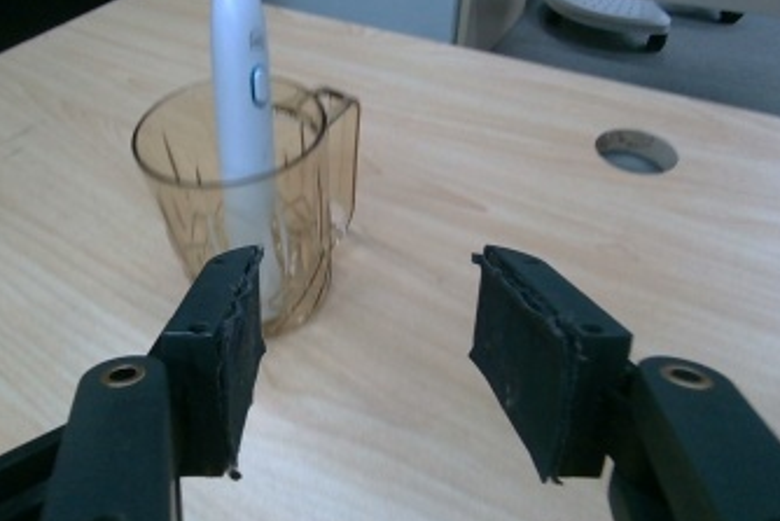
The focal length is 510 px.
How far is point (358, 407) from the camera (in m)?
0.223
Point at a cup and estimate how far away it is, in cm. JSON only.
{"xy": [307, 185], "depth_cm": 20.7}
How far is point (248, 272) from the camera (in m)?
0.093
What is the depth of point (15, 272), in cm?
29.2
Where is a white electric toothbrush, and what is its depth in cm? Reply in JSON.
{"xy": [239, 43], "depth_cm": 17.8}
